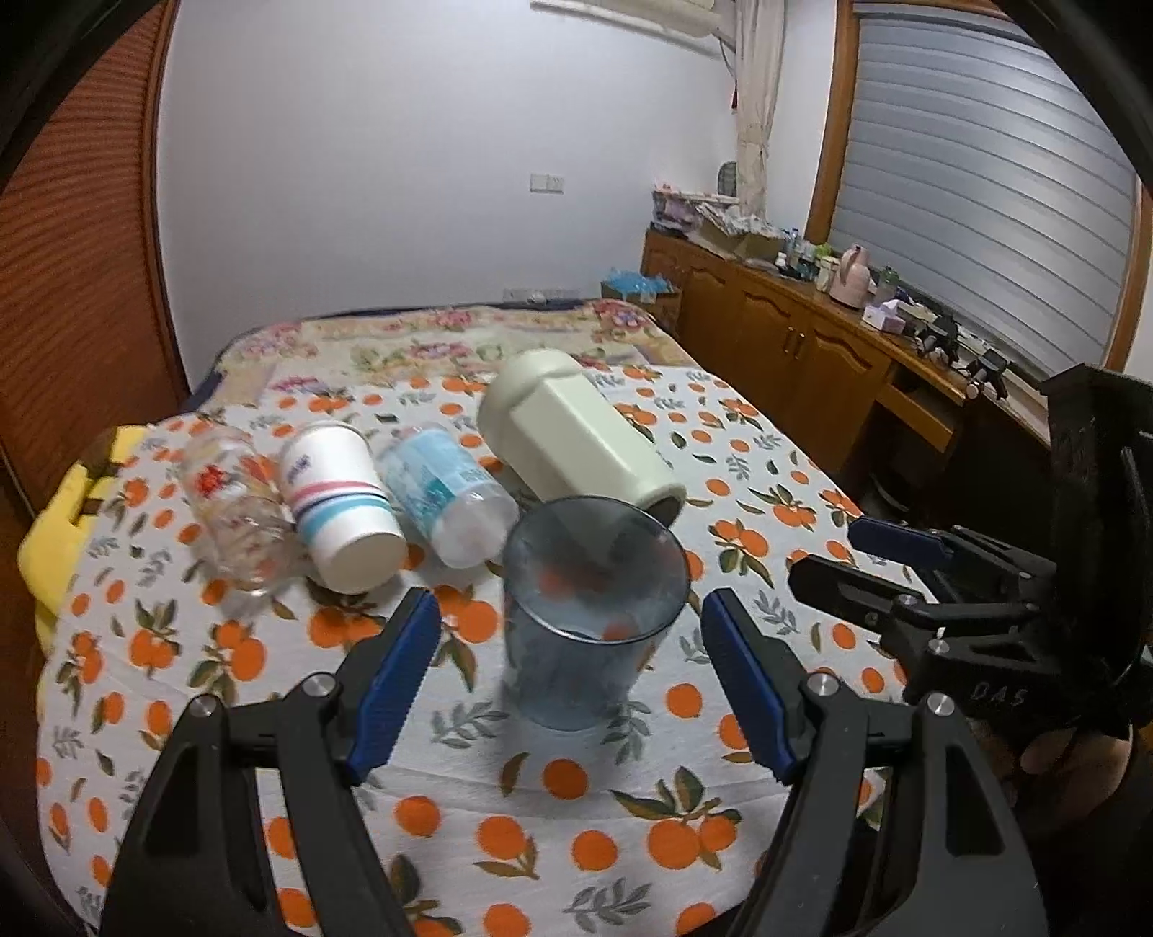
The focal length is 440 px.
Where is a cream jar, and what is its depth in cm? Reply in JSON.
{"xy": [577, 447], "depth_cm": 25.6}
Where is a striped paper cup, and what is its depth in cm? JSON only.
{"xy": [343, 505], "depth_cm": 21.1}
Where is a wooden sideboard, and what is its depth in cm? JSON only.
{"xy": [793, 347], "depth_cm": 142.9}
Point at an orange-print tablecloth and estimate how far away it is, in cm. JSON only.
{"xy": [577, 793], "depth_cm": 16.6}
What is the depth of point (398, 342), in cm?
113.5
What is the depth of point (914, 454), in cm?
121.8
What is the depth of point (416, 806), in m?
0.15
